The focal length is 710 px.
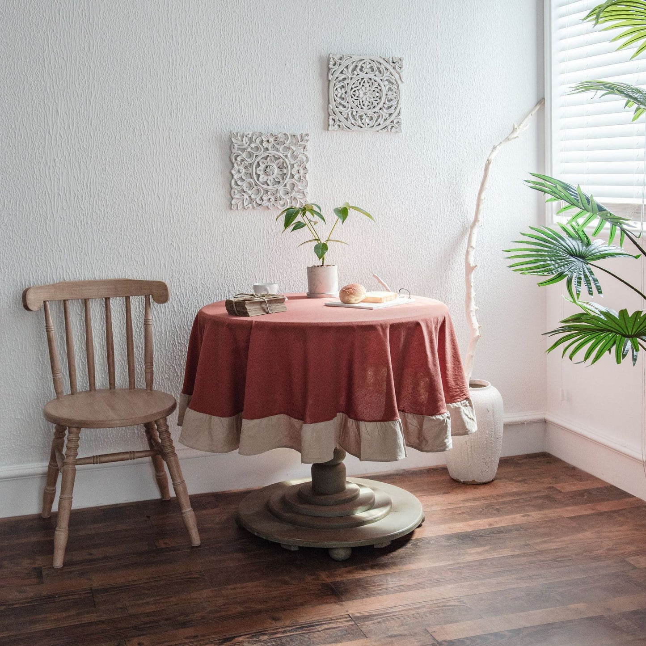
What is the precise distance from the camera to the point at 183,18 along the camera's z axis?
8.78 feet

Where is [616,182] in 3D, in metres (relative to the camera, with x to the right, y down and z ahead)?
(1.16, -0.56, 2.79)

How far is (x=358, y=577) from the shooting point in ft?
7.11

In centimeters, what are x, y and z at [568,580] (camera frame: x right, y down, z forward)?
(73, 77, 212)

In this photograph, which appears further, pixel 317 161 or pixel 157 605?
pixel 317 161

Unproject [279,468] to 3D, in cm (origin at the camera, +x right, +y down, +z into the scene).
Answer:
(-18, 61, 296)

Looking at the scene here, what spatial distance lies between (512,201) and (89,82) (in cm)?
184

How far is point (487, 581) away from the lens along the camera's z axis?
6.95 feet

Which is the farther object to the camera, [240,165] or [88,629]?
[240,165]

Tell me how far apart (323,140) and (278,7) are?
0.53m

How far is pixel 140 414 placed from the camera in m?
2.28

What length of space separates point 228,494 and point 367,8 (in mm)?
2054

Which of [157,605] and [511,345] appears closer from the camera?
[157,605]

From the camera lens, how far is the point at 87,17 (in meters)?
2.58

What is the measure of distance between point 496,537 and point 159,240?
1.65 m

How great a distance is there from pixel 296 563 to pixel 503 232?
174 centimetres

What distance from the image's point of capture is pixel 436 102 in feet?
9.89

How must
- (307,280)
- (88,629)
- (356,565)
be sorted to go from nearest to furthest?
(88,629) → (356,565) → (307,280)

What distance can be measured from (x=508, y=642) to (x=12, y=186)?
2201mm

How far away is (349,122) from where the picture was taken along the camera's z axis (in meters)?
2.89

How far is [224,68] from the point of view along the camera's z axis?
274cm

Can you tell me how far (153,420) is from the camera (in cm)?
229

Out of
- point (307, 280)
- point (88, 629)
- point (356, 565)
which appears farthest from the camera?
point (307, 280)
